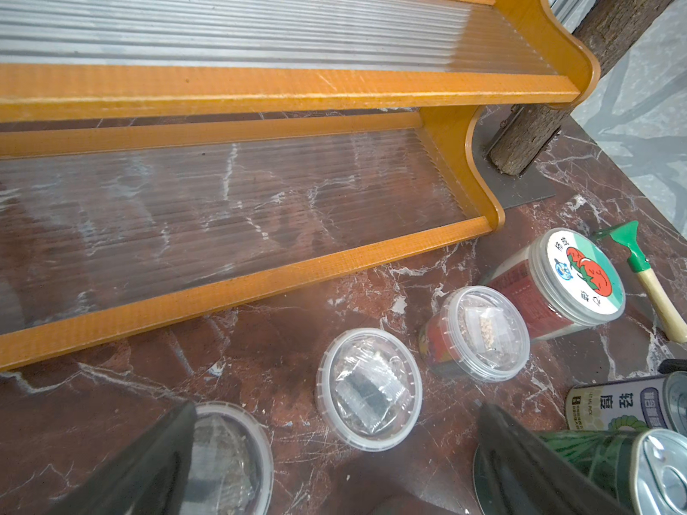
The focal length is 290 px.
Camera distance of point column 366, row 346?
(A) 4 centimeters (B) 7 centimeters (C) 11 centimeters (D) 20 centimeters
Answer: (D) 20 centimeters
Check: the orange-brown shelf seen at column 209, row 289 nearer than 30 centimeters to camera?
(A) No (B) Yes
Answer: (B) Yes
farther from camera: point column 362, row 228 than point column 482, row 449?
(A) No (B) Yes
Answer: (B) Yes
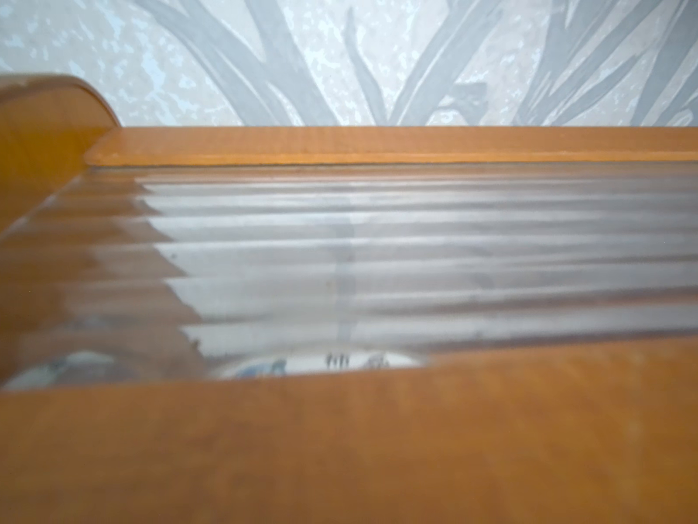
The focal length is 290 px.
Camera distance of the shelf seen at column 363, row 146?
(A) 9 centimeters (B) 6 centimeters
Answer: (A) 9 centimeters
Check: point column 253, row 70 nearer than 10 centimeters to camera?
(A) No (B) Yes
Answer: (A) No
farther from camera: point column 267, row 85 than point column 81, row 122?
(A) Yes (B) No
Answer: (A) Yes
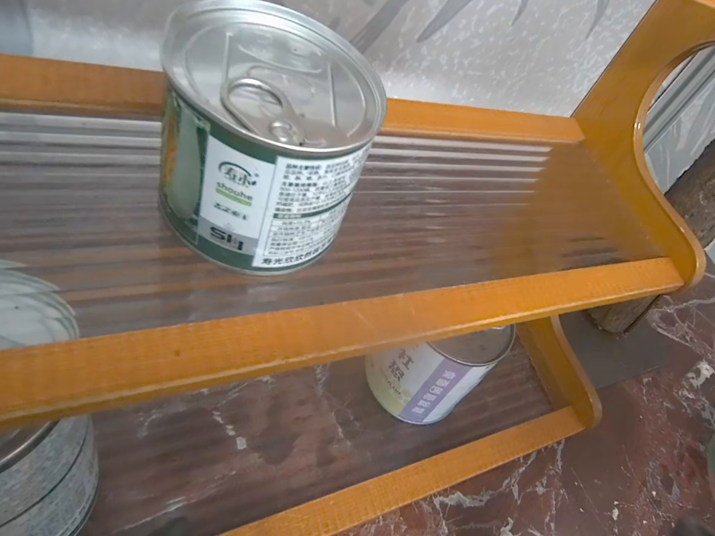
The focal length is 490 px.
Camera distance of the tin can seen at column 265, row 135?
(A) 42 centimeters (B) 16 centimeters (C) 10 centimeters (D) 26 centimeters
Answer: (B) 16 centimeters
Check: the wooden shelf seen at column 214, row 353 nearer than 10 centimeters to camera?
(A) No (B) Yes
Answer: (A) No
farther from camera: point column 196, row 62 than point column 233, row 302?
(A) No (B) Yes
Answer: (A) No
